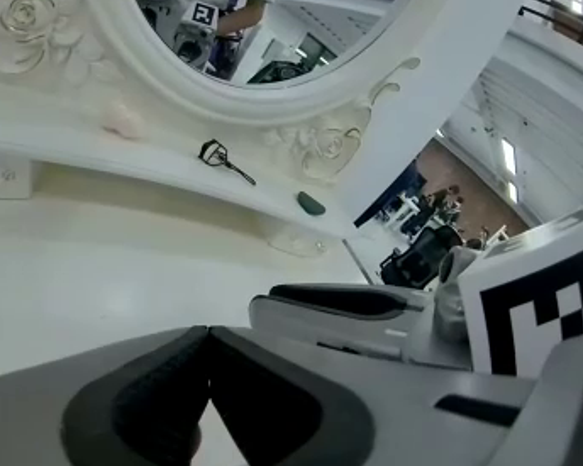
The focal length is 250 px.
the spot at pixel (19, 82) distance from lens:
16 centimeters.
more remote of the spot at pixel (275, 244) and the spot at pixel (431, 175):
The spot at pixel (431, 175).
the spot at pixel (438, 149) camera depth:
492 centimeters.
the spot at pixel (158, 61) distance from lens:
24 centimeters.
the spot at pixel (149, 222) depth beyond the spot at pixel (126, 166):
9 centimeters.
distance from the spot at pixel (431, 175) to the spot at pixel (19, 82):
573 centimeters.
